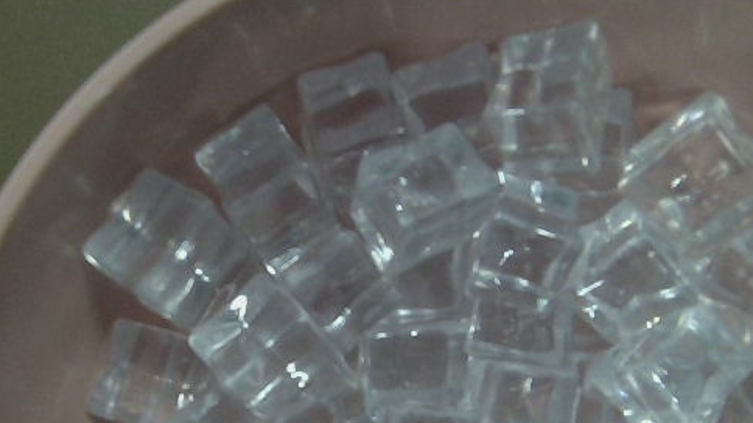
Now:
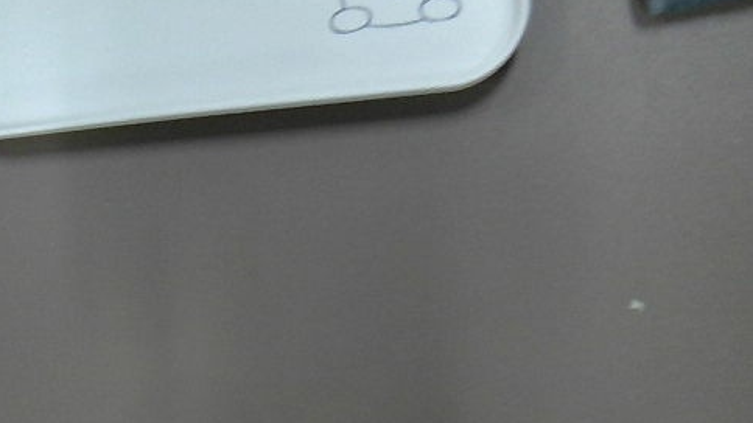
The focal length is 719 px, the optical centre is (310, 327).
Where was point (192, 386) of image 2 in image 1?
out of view
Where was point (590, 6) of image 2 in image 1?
out of view
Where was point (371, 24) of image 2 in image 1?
out of view
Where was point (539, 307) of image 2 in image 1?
out of view
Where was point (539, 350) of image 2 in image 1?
out of view
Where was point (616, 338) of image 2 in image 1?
out of view
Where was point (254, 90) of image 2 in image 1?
out of view
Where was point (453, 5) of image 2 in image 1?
out of view
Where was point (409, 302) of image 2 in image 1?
out of view
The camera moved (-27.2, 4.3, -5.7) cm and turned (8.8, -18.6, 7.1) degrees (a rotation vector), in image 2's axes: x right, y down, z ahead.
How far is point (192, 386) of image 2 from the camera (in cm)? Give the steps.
Match in image 1: out of view, so can't triangulate
Depth by eye ≈ 34.9 cm
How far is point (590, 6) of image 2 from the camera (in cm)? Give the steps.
Match in image 1: out of view, so can't triangulate
Depth by eye ≈ 31.6 cm
